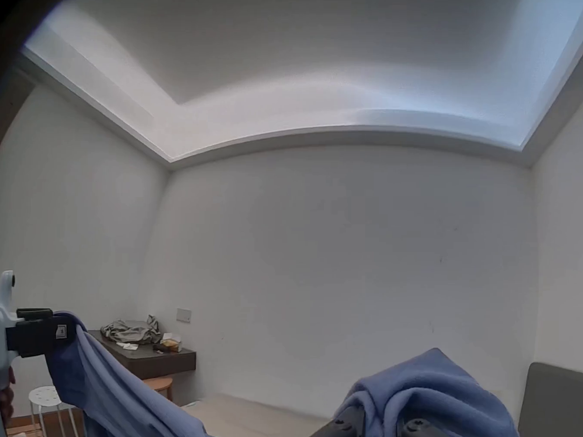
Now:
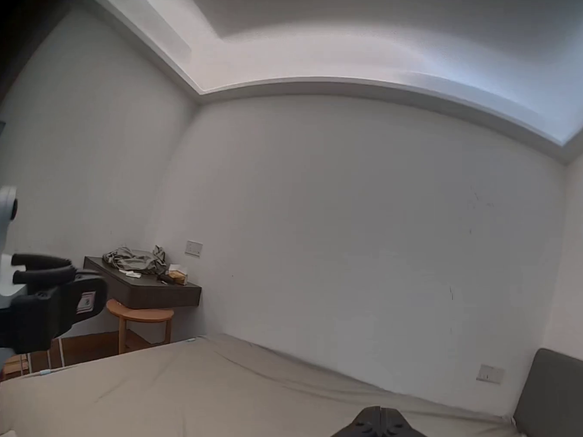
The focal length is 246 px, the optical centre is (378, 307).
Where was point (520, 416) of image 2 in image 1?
[522, 434]
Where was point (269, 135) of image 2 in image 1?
[236, 197]
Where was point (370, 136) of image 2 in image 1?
[330, 183]
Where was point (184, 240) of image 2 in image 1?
[174, 309]
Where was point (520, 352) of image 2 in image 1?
[514, 370]
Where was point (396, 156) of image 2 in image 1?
[356, 199]
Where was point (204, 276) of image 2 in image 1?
[197, 341]
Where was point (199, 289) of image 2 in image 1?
[194, 354]
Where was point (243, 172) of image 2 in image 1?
[217, 237]
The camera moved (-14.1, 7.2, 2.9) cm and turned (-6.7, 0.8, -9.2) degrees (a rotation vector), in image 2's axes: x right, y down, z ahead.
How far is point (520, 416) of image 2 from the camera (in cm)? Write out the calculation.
Same point in image 1: (522, 434)
Lens distortion: too large to triangulate
Depth by eye ≈ 125.0 cm
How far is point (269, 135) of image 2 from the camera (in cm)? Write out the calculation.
Same point in image 1: (236, 197)
Lens distortion: too large to triangulate
Depth by eye ≈ 138.0 cm
